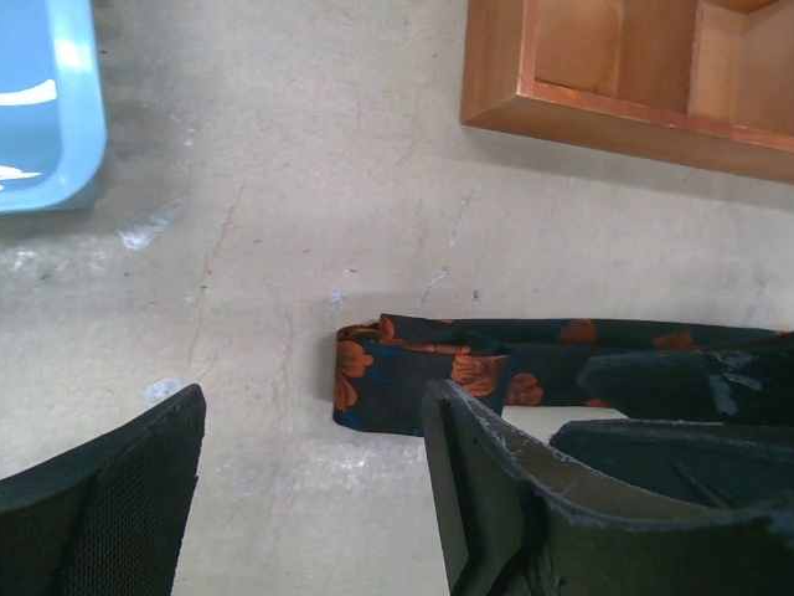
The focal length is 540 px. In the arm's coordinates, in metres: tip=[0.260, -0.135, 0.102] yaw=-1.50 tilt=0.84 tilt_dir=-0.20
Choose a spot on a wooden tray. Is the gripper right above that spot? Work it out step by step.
Wooden tray: pixel (680, 81)
Where the gripper would land: (271, 353)
Offset right in the picture ~ 0.177 m
Offset up in the picture ~ 0.124 m
Picture right, in the arm's axes = (cos(yaw), sin(yaw)) = (cos(-1.50), sin(-1.50)) = (0.071, -0.997)
Picture up, in the arm's axes = (-sin(yaw), cos(yaw)) = (0.997, 0.071)
Move = offset right * picture right + offset up * picture up = 0.177 * (0.071, -0.997) + 0.124 * (0.997, 0.071) = (0.136, -0.168) m
New position = tip + move = (0.260, -0.135) + (0.136, -0.168) = (0.396, -0.303) m
Length of the move = sqrt(0.136**2 + (-0.168)**2) = 0.216 m
Lined up (within 0.02 m)? 0.216 >= 0.02, so no
